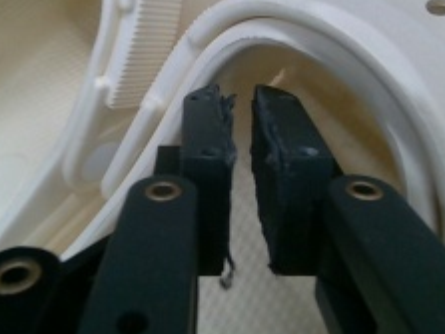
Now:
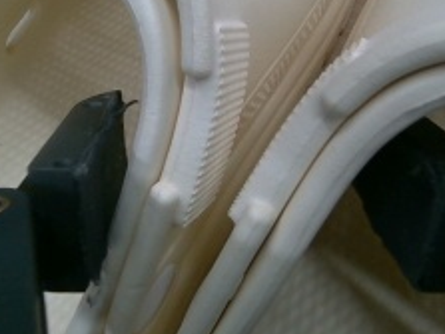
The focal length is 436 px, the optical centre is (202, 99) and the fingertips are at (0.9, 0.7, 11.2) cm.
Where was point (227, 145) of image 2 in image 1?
[158, 64]
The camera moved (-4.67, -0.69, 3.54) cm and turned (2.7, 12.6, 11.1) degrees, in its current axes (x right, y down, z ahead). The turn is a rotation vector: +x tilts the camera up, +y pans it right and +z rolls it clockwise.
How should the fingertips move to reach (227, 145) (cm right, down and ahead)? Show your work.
In image 1: (158, 64)
Lens distortion: small
Corrected for the turn = (158, 64) rotated by (-2.7, -12.6, -11.1) degrees = (54, 102)
Disparity in x = 54 - 227 = -173 px
Pixels from centre = 54 - 202 = -148 px
Depth = (focal length * move right - pixels from centre * move ahead) / disparity = (436 * (-4.67) - (-148) * 3.54) / (-173) = (-2036.12 - (-523.92)) / (-173) = -1512.2 / (-173) = 8.7 cm
Right of the camera = (x - centre x) * depth / focal length = (227 - 202) * 8.7 / 436 = 0.5 cm
Down from the camera = (y - centre y) * depth / focal length = (145 - 99) * 8.7 / 436 = 0.9 cm
Offset = (right, down, depth) - fingertips = (0.5, 0.9, 8.7) - (0.9, 0.7, 11.2) = (-0.4, 0.2, -2.5) cm
Is that point where the fingertips would close? yes
